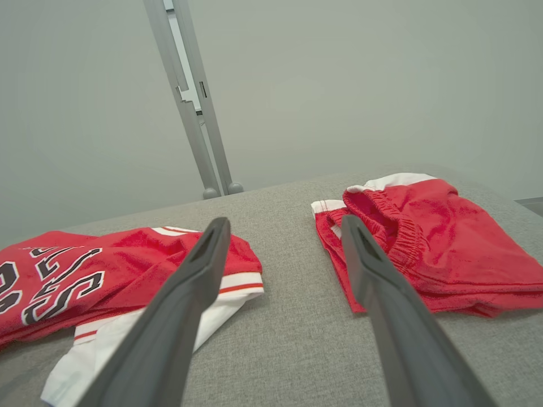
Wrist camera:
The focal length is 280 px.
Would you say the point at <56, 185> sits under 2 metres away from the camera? Yes
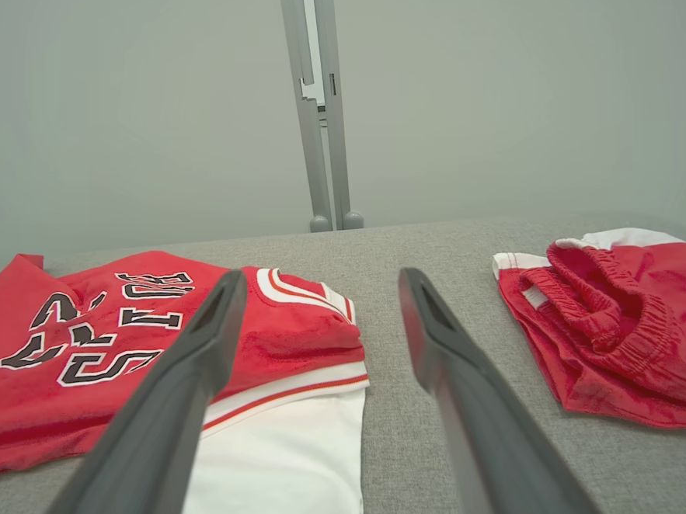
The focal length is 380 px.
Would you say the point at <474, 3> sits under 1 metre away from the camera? Yes
